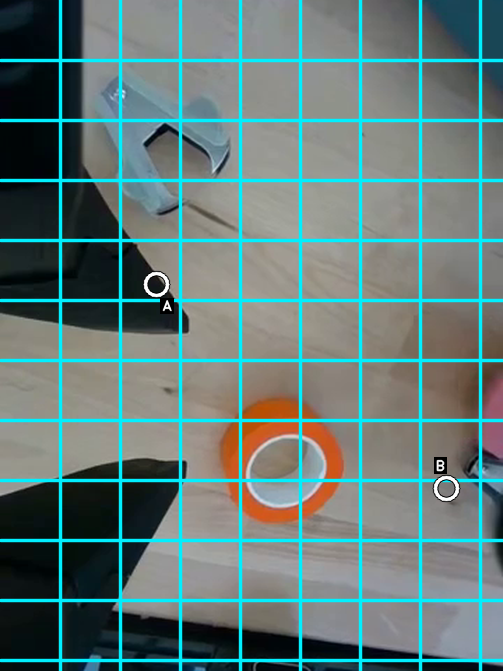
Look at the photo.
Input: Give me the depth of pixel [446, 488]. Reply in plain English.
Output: The camera is 29 cm from pixel [446, 488].
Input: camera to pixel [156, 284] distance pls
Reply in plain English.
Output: Depth: 9 cm.
